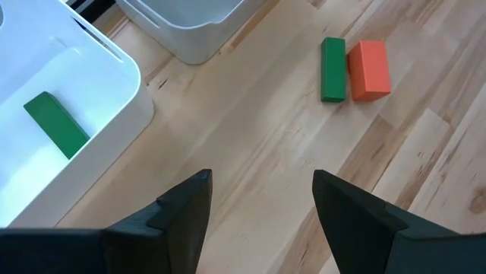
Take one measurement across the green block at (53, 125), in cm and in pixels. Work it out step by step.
True size ≈ 2.7 cm
Edge pixels: (45, 133), (68, 113)
Size in the image = √((68 - 45)² + (133 - 113)²) = 30 px
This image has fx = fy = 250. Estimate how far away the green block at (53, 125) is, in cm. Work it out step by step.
Distance from the camera = focal length · true size / size in the image = 250 · 2.7 / 30 = 22.5 cm
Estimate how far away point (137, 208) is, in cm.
23.8
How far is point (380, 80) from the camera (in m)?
0.262
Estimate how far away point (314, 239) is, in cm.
25.0
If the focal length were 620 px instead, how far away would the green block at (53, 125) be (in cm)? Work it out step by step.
Distance from the camera = focal length · true size / size in the image = 620 · 2.7 / 30 = 55.8 cm
